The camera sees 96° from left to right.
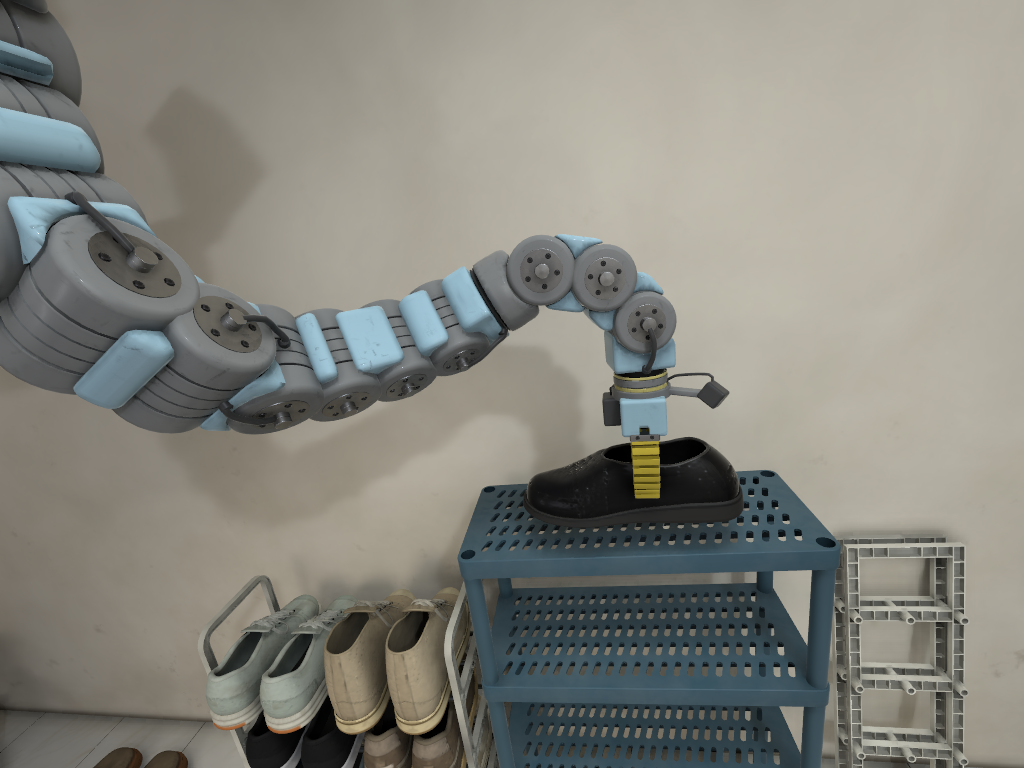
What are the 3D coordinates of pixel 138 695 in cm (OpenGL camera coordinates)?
(-110.3, -92.0, -135.3)

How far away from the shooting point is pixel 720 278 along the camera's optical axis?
78.0 centimetres

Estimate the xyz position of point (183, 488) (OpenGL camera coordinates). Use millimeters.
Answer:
(-784, -249, -1093)

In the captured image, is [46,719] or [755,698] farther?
[46,719]

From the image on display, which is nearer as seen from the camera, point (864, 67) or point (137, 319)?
point (137, 319)

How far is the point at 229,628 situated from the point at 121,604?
1.053 feet

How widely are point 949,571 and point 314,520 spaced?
127.3cm

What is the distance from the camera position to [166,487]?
1.100 meters

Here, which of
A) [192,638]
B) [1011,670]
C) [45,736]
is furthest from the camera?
[45,736]

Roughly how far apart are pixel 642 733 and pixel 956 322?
2.969 ft

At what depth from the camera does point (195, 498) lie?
43.18 inches

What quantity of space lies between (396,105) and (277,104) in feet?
0.717

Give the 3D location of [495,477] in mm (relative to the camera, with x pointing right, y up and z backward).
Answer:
(-35, -196, -958)

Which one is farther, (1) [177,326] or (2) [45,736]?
(2) [45,736]

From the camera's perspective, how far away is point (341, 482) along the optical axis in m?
1.020

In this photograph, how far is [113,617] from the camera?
1267mm

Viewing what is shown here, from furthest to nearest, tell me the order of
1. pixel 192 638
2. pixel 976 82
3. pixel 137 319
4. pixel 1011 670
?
1. pixel 192 638
2. pixel 1011 670
3. pixel 976 82
4. pixel 137 319

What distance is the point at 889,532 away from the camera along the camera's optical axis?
86.7 cm

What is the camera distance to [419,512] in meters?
1.013

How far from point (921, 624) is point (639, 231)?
0.960 meters

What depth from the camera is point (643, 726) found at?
0.876 meters

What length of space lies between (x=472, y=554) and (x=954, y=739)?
1.000 metres

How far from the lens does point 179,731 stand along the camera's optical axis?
4.345 ft
